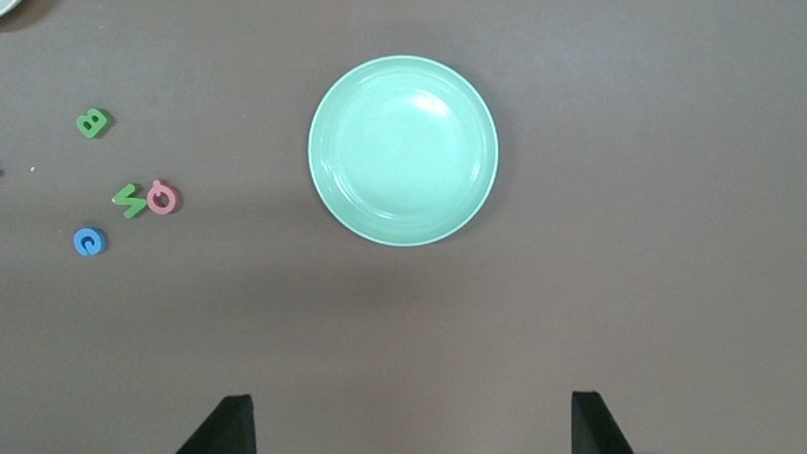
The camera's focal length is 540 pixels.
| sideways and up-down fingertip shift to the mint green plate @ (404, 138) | 3.3 cm to the left, 8.4 cm up |
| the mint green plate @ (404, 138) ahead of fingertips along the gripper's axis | 43.0 cm |
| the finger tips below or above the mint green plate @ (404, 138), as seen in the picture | below |
